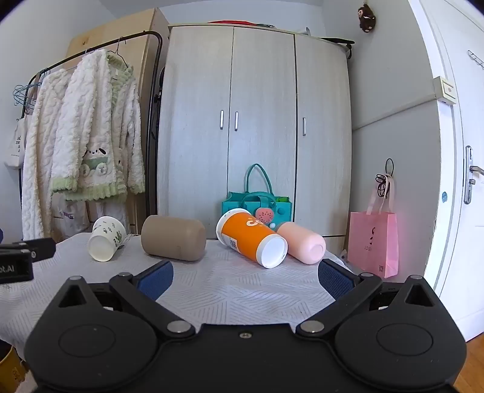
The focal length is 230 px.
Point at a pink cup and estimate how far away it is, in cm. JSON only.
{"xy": [306, 246], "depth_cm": 38.2}
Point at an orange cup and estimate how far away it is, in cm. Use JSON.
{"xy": [239, 229], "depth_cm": 41.2}
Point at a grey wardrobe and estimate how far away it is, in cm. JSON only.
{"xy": [236, 108], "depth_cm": 103.7}
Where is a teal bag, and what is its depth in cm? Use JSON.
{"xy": [249, 201], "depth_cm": 96.6}
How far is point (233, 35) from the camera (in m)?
0.950
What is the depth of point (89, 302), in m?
0.061
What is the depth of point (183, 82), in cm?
97.3
